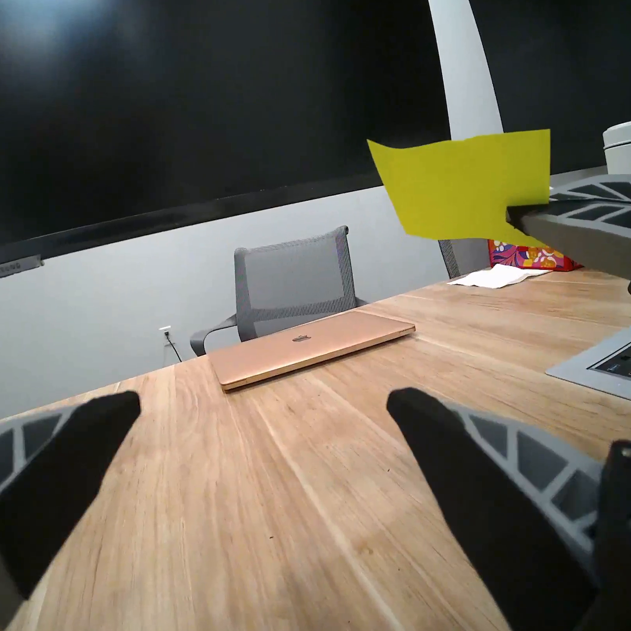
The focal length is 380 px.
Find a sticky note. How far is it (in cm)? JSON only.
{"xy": [451, 187], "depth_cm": 16.7}
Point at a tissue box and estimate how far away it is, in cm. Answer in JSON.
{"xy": [528, 257], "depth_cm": 81.3}
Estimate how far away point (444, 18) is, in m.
2.450
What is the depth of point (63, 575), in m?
0.230
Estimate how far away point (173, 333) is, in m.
2.495
